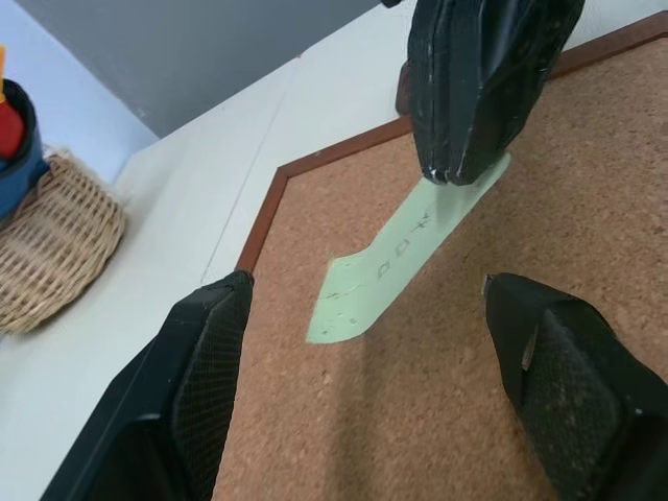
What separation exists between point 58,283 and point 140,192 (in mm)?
182

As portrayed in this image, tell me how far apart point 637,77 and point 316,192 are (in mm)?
180

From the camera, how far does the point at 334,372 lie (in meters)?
0.176

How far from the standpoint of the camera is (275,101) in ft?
1.568

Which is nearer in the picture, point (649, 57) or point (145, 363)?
point (145, 363)

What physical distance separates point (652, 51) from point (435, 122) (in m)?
0.166

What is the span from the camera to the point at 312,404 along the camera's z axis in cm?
17.2

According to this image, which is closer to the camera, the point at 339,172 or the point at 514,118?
the point at 514,118

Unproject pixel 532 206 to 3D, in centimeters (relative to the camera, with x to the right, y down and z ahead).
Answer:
(8.3, -2.0, 16.9)

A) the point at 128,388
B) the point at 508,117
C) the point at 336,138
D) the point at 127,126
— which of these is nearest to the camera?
the point at 128,388

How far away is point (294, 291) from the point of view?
225mm

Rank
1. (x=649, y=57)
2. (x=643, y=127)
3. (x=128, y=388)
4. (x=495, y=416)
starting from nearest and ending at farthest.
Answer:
(x=128, y=388), (x=495, y=416), (x=643, y=127), (x=649, y=57)

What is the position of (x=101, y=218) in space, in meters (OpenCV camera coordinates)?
(-0.261, -0.039, 0.458)

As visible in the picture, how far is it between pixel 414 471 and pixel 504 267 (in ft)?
0.267

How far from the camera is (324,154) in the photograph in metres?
0.299

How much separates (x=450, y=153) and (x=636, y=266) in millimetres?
89

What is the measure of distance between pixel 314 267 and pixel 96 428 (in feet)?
0.564

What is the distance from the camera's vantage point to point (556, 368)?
0.069m

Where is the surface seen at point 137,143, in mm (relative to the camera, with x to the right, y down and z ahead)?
(-370, -208, 766)

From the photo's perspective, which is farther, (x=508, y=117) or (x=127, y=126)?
(x=127, y=126)

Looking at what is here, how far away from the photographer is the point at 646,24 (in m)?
0.191

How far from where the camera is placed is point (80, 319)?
40.2 cm

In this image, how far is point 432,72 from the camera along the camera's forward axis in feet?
0.305
